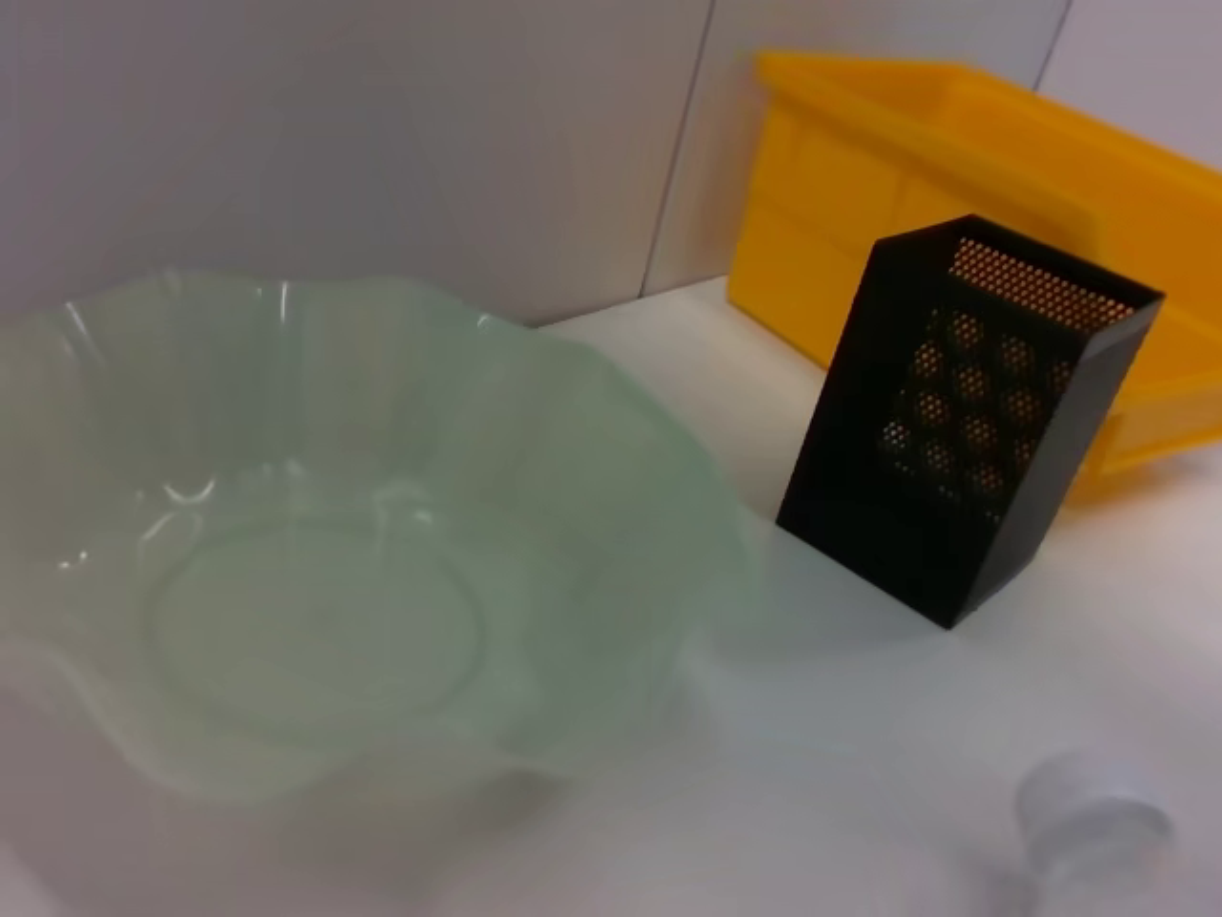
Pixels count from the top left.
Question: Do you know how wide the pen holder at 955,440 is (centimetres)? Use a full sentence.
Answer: The breadth of the pen holder at 955,440 is about 9.3 cm.

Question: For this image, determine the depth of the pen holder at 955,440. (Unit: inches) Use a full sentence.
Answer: The pen holder at 955,440 has a depth from the camera of 14.4 in.

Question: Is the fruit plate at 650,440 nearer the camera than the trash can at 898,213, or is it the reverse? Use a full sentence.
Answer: Measured from the camera, the closer of the fruit plate at 650,440 and the trash can at 898,213 is the fruit plate.

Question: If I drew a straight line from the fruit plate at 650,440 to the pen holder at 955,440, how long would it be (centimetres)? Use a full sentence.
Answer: A straight line from the fruit plate at 650,440 to the pen holder at 955,440 would be 9.7 cm long.

